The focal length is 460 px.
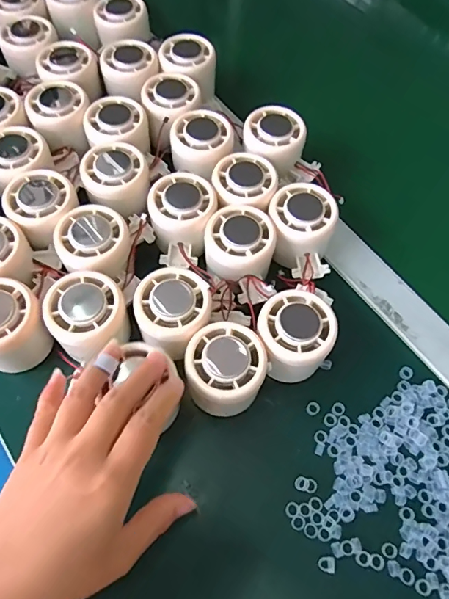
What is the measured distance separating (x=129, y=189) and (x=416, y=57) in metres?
0.689

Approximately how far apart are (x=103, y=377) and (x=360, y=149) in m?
0.816

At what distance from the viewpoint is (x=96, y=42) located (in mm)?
494

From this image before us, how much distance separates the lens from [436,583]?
0.990ft

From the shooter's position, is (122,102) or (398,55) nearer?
(122,102)

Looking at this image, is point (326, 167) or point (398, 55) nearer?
point (398, 55)

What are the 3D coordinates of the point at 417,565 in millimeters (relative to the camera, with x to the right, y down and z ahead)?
(128, 177, 306)

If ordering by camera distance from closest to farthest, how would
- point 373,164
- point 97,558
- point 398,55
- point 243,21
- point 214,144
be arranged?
point 97,558 → point 214,144 → point 398,55 → point 373,164 → point 243,21

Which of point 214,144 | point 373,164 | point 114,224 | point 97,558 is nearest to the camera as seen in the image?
point 97,558

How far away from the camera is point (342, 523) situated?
0.314 meters

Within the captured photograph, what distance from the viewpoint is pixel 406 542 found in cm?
31.2

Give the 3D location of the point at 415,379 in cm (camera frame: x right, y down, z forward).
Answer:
(15.1, 6.4, 36.5)

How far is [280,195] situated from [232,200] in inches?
1.56

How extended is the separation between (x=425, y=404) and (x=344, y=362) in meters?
0.068

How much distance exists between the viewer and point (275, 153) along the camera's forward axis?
1.328 feet

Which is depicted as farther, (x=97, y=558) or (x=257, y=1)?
(x=257, y=1)

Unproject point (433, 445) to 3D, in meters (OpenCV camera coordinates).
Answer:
(0.154, 0.108, 0.341)

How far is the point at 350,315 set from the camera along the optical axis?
0.390m

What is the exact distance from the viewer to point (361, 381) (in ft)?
1.192

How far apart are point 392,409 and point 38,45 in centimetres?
45.8

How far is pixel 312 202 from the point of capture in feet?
1.234

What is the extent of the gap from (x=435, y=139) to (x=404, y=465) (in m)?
0.717

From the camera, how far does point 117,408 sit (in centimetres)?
26.5
